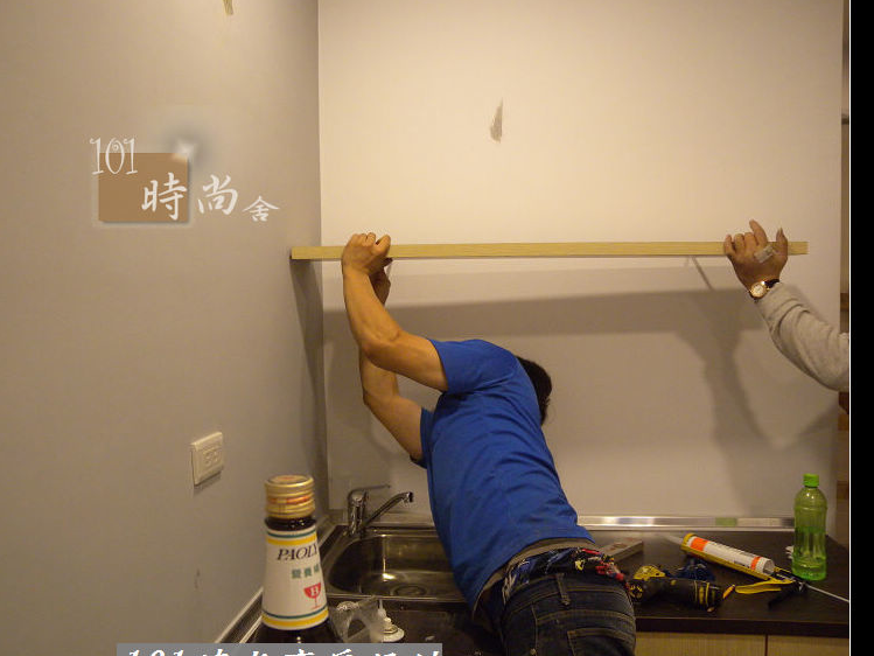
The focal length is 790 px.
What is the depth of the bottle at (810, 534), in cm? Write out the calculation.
Endpoints: (810, 473), (809, 582)
True size ≈ 23.9 cm
Size in the image = √((810 - 809)² + (582 - 473)²) = 109 px
Distance from the camera = focal length × true size / size in the image = 790 × 23.9 / 109 = 173.2 cm
